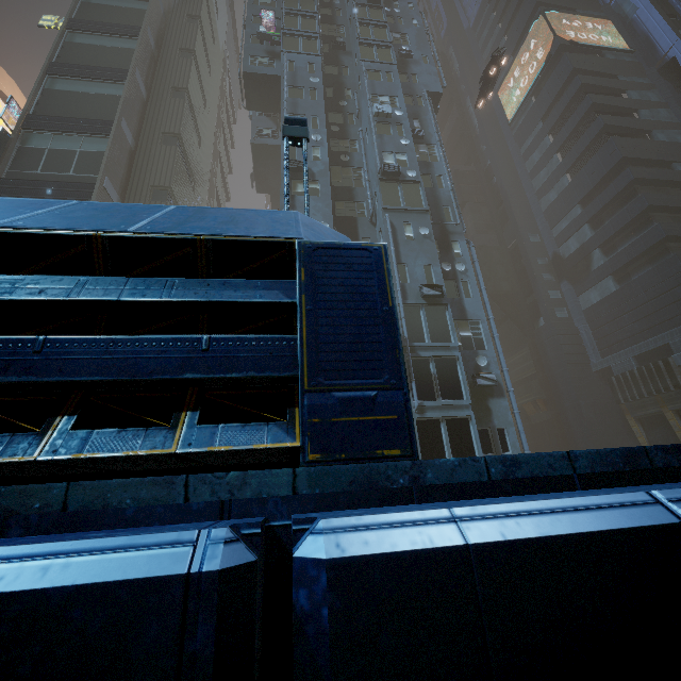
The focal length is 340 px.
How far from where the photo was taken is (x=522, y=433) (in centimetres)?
1794

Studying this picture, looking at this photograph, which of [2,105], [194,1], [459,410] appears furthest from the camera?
[2,105]

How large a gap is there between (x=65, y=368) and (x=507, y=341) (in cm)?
3991

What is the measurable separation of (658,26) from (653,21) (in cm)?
90

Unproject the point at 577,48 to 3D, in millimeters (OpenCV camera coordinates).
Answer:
(23923, -29514, 34406)

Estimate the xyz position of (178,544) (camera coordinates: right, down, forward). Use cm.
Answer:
(-45, 56, 94)

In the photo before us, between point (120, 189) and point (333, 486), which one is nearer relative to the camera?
point (333, 486)

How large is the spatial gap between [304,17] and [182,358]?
37.7m

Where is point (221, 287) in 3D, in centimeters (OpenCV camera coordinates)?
(-61, -27, 174)

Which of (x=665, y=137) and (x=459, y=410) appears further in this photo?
(x=665, y=137)

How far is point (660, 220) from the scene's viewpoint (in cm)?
2611

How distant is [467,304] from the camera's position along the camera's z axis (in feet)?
67.1

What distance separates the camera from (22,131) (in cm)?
2286

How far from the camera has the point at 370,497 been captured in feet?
4.56

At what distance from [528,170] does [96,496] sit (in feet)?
158

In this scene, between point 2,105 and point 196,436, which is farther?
point 2,105

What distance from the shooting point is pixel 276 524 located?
131 centimetres

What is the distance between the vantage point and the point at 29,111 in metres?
23.6

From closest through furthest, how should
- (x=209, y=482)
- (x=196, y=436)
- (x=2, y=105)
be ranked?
(x=209, y=482), (x=196, y=436), (x=2, y=105)

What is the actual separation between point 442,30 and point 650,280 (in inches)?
2077

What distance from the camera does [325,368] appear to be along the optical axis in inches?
62.6

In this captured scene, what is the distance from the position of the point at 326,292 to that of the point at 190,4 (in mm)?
51643

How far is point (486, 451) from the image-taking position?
1717 cm
